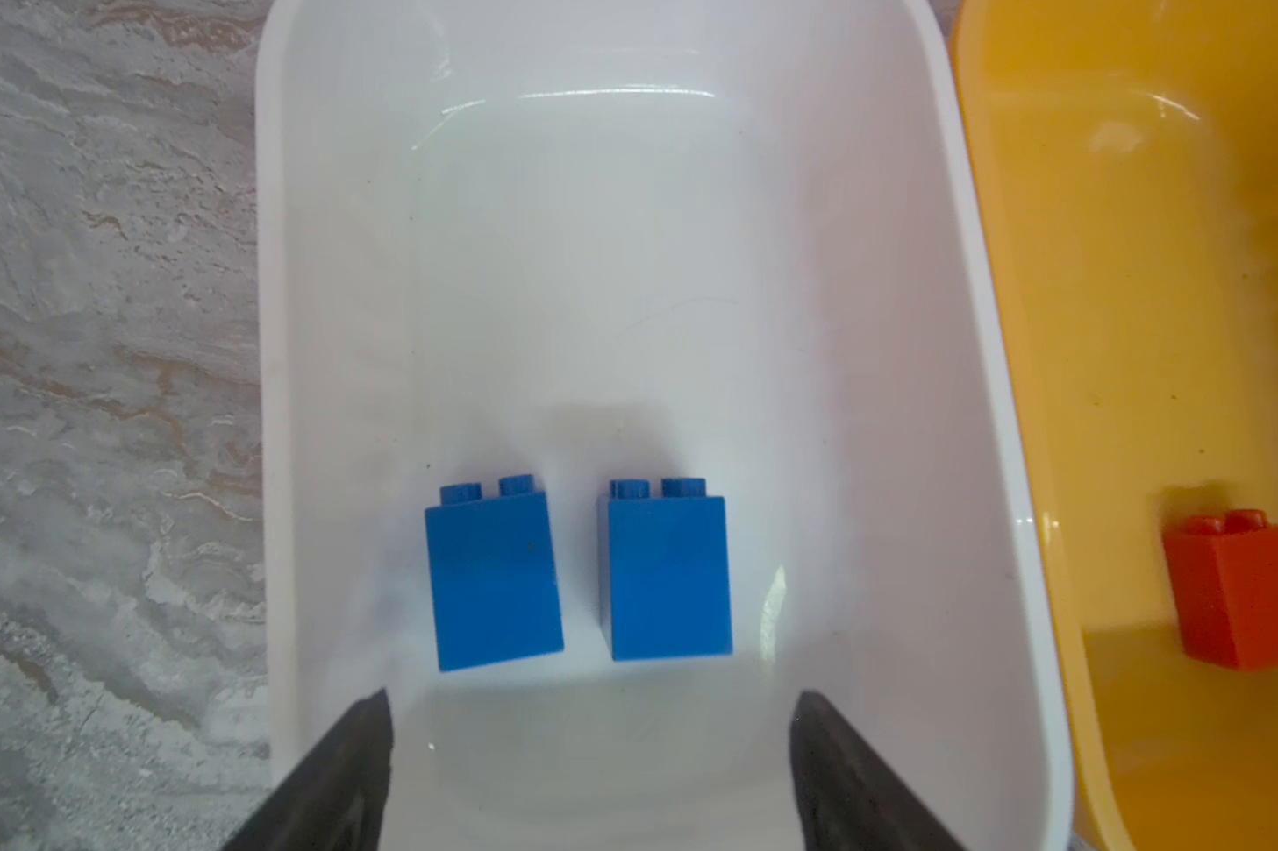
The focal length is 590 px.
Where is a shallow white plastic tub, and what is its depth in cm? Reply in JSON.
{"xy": [624, 247], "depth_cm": 19.7}
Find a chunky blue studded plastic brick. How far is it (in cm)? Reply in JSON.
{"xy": [489, 539], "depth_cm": 15.3}
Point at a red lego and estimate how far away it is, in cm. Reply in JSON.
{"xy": [1250, 627], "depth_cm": 18.3}
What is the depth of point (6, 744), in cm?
16.7
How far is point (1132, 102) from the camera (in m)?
0.22
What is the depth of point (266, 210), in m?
0.13
